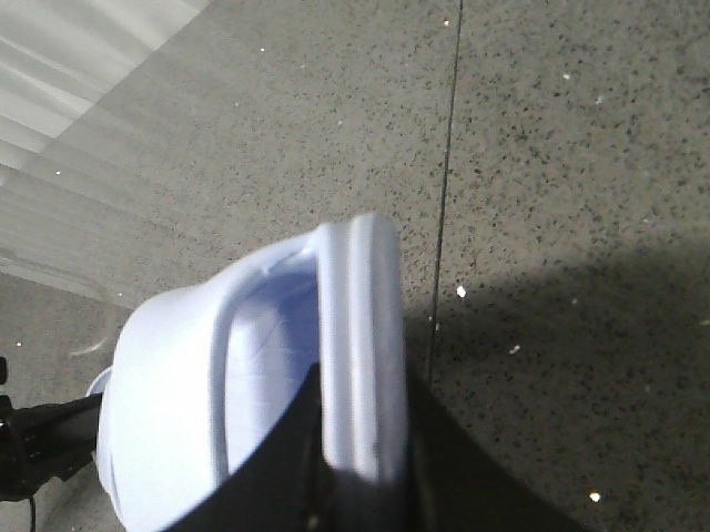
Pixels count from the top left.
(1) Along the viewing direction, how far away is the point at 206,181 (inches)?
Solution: Maybe 19.5 inches.
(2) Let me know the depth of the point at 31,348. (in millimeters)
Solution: Somewhere near 676 millimeters.
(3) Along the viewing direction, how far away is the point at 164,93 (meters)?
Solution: Around 0.663 meters.
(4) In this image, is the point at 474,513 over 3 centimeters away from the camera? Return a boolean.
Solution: true
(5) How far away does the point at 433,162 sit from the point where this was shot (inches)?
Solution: About 11.8 inches.
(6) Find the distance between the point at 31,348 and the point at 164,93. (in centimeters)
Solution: roughly 35.2 centimeters
